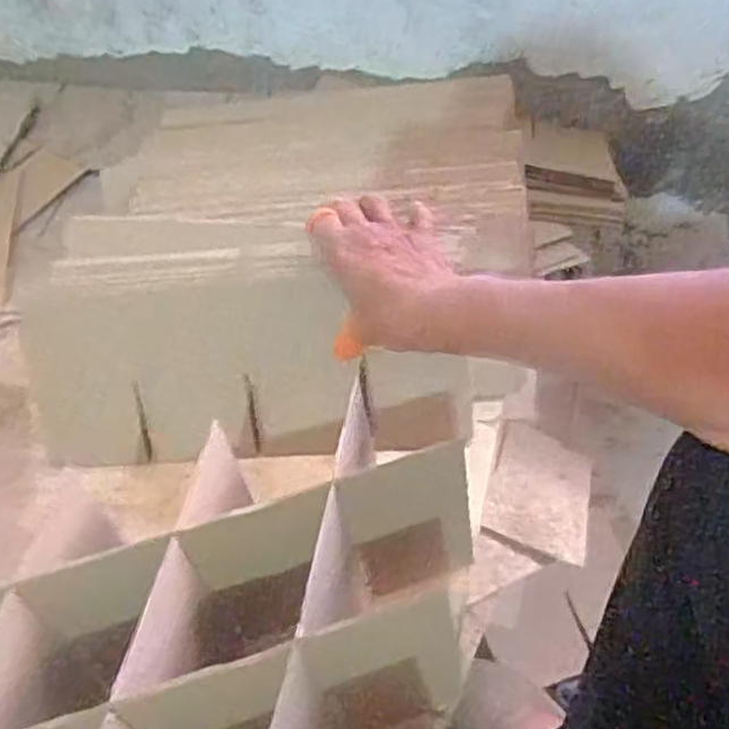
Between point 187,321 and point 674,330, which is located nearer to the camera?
point 674,330

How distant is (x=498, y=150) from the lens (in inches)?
24.61

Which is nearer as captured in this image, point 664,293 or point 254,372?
point 664,293

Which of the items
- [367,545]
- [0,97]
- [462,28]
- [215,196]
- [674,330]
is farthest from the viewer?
[0,97]

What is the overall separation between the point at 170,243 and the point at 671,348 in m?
0.383

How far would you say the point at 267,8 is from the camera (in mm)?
821

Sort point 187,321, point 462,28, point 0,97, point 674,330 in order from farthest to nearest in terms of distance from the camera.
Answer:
point 0,97
point 462,28
point 187,321
point 674,330

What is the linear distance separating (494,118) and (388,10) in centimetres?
24.0

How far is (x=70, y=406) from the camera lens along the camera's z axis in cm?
59.9

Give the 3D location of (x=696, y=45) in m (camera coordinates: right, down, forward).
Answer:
(0.338, -0.324, 0.779)

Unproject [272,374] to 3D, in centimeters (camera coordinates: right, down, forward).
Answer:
(-6.6, 0.7, 56.3)

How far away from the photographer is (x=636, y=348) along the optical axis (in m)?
0.378

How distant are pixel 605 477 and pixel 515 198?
420mm

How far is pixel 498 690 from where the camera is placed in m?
0.647

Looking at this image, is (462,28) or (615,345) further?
(462,28)

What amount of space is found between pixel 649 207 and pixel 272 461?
1.971ft

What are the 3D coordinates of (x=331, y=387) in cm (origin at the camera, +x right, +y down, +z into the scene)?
(-2.4, 1.6, 55.7)

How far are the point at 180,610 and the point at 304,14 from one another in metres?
0.647

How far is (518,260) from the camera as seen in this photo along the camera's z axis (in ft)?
1.882

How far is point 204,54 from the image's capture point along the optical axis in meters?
0.867

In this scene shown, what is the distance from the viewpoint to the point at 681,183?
898 millimetres

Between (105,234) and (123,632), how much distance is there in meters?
0.303

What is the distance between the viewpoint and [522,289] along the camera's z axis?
425mm
